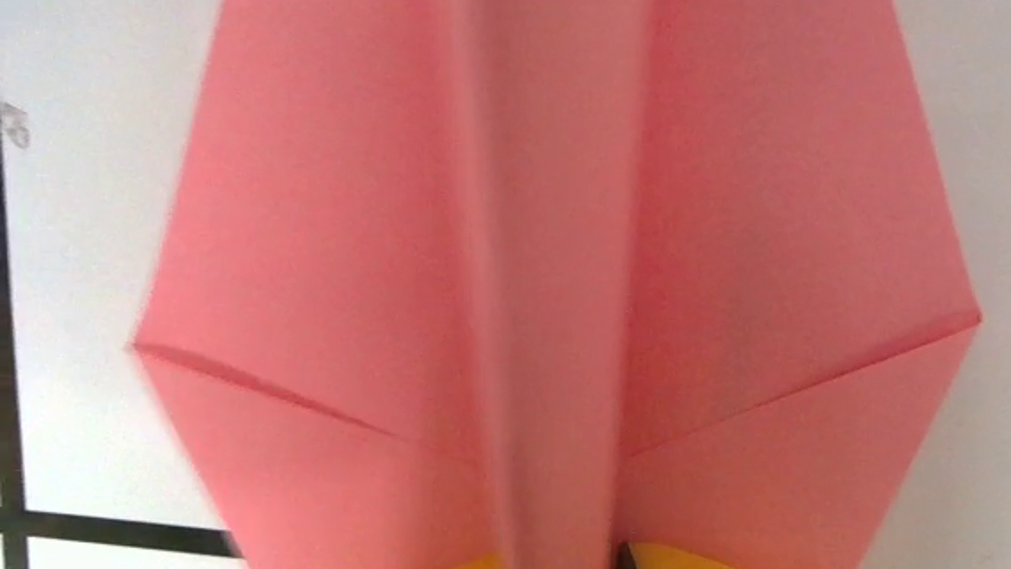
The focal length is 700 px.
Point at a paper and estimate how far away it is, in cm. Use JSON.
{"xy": [558, 256], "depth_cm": 8.6}
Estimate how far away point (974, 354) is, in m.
0.09
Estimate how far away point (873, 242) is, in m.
0.08
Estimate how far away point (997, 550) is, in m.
0.09
